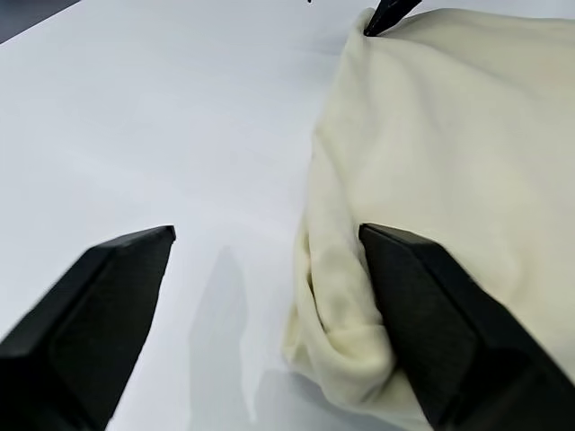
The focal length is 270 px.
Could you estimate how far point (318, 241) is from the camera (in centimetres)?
9.3

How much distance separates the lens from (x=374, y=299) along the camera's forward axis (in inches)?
3.16

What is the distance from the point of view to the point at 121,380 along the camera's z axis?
2.68 inches

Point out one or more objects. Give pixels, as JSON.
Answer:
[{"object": "T-shirt", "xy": [449, 135]}]

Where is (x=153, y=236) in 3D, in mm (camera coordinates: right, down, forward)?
(-41, 3, 85)

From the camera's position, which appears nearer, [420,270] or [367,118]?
[420,270]

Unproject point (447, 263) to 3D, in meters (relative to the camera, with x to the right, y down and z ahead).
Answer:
(0.038, 0.008, 0.064)

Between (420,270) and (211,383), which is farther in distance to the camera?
(211,383)

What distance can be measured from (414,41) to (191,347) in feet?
0.860

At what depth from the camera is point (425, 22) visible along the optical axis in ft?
0.739

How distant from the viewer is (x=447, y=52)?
19.4 centimetres

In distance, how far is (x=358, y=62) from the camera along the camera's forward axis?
0.185m

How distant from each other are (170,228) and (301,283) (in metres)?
0.049

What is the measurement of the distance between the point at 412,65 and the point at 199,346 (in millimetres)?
205

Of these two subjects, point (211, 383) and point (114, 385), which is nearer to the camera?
point (114, 385)

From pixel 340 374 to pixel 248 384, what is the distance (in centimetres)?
4.8

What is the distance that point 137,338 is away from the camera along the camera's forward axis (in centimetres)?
7.5

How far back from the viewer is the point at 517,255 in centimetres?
9.5
